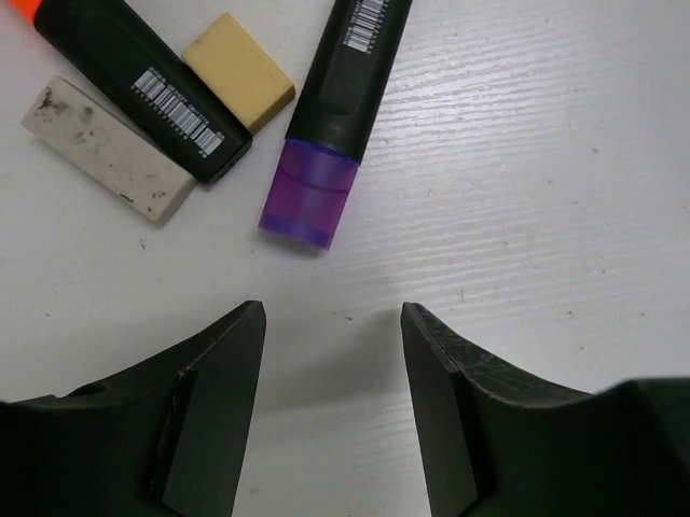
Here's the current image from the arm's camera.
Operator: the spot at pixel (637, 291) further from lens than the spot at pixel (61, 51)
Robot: Yes.
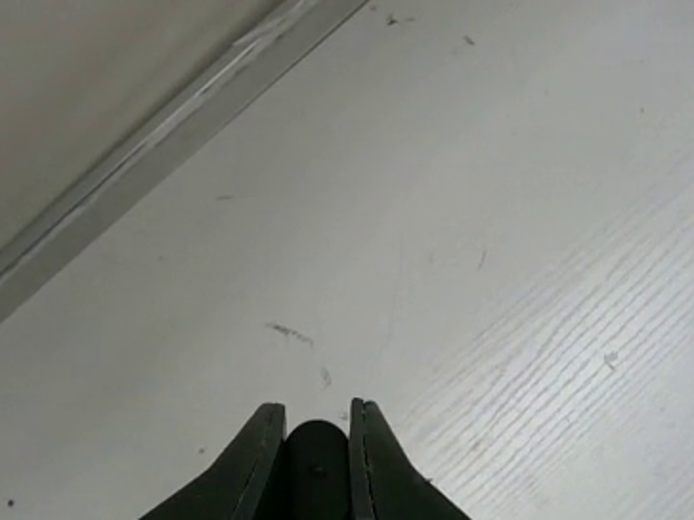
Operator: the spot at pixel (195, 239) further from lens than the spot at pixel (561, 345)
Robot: Yes.
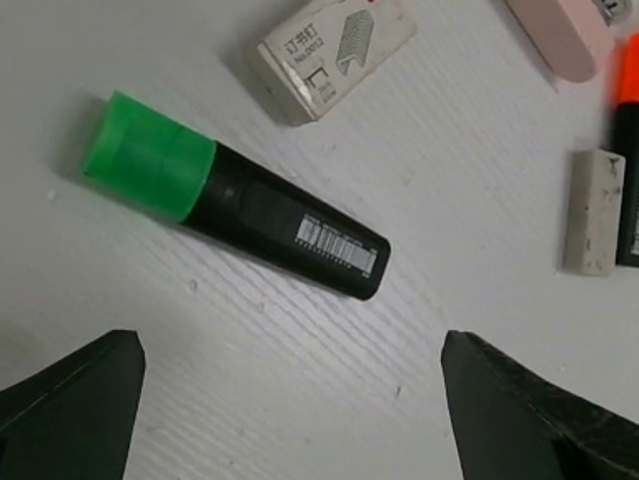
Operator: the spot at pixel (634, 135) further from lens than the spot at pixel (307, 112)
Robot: Yes.
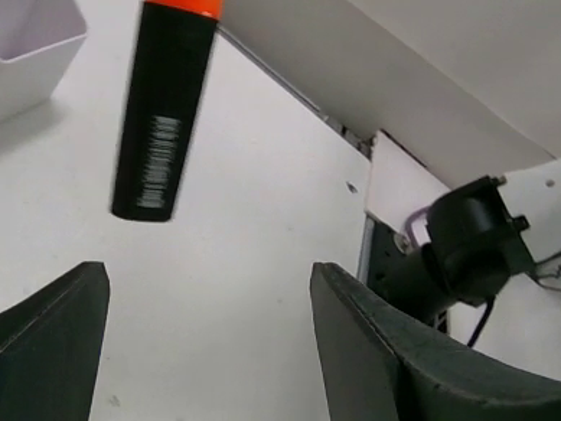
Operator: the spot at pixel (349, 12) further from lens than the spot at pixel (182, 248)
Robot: Yes.
